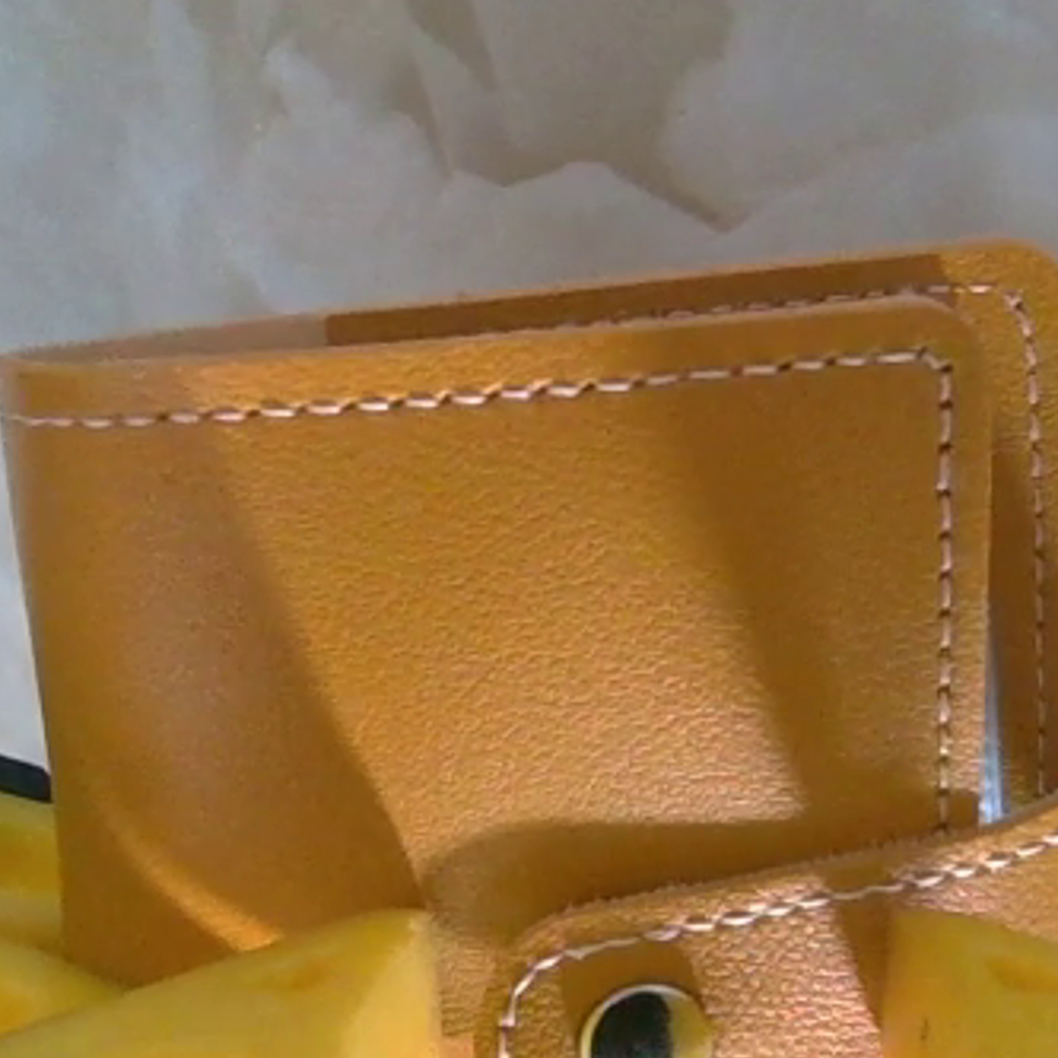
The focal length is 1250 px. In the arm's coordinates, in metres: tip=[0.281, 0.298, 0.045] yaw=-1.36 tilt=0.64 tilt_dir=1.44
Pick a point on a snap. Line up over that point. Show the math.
Snap: pixel (646, 1040)
Spot straight below the gripper: (663, 978)
Error right in the image ≈ 0.002 m
Error up in the image ≈ -0.001 m
Image right, in the arm's axes = (cos(yaw), sin(yaw)) = (cos(-1.36), sin(-1.36)) = (0.209, -0.978)
Image up, in the arm's axes = (-sin(yaw), cos(yaw)) = (0.978, 0.209)
Move = error right × image right + error up × image up = 0.002 × (0.209, -0.978) + (-0.001) × (0.978, 0.209) = (-0.001, -0.002) m
Goal = tip + move = (0.281, 0.298) + (-0.001, -0.002) = (0.280, 0.296) m
Distance to move = √((-0.001)² + (-0.002)²) = 0.002 m
Already lined up (within 0.02 m)? 0.002 < 0.02, so yes
